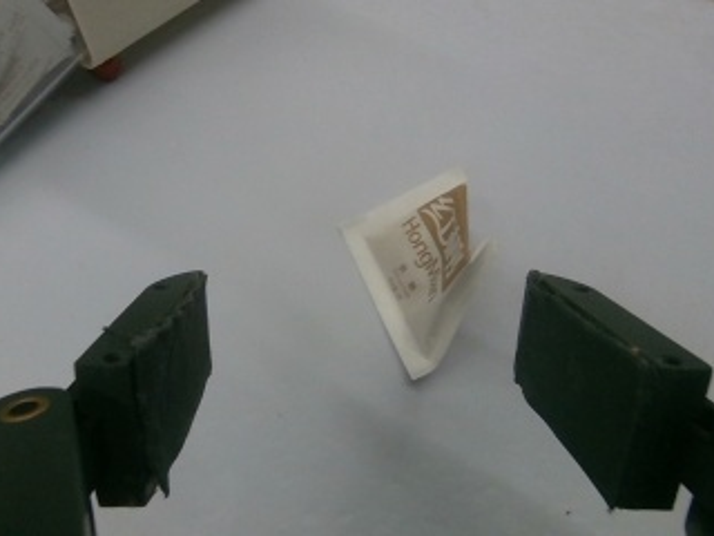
I need to know: is point (367, 423) over 300 millimeters from the camera? (Y/N) N
Identify the one closer to the camera: point (264, 353) or point (213, 157). Looks like point (264, 353).
At what distance from the camera does point (338, 63) appear? Approximately 255 millimeters.
